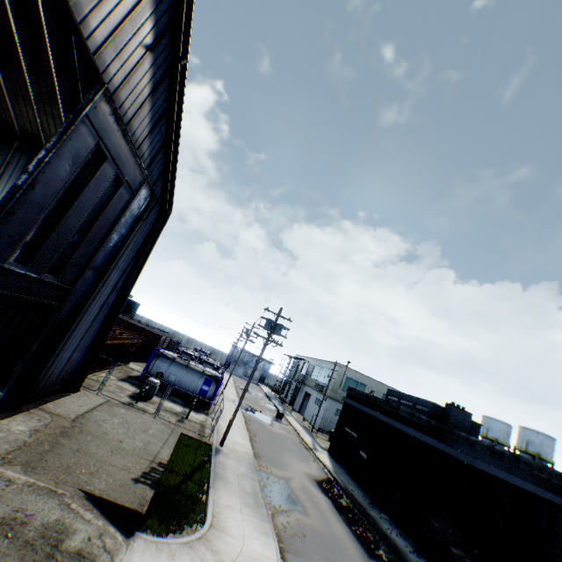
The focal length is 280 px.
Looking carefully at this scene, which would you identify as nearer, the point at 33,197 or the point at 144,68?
the point at 33,197

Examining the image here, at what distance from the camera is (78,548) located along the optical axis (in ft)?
22.5

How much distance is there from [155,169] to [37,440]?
11.4m

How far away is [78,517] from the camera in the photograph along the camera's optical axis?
759 cm

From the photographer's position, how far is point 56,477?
8461 millimetres

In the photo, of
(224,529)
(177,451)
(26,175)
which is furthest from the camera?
(177,451)

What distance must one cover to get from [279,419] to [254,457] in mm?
19123

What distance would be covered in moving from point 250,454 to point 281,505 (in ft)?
16.9

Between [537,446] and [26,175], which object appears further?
[537,446]

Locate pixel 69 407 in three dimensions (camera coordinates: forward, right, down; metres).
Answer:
(13.19, -9.91, 5.91)

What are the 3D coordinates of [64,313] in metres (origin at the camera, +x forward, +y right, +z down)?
(11.21, -8.64, 1.28)

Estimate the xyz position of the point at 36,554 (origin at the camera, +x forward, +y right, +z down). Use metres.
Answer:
(6.12, -5.33, 5.96)

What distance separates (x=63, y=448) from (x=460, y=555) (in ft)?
66.5

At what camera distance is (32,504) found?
7.18 meters

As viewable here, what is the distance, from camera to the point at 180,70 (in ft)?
35.7

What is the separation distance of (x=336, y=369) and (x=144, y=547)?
122 ft

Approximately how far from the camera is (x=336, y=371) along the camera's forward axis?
4219cm

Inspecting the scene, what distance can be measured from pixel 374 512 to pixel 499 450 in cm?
911

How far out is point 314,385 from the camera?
1807 inches

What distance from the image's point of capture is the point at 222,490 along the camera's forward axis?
1300 centimetres

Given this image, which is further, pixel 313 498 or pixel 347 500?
pixel 347 500

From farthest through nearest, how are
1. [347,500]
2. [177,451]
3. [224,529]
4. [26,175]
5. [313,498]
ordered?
[347,500]
[313,498]
[177,451]
[224,529]
[26,175]

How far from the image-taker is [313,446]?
97.4 feet
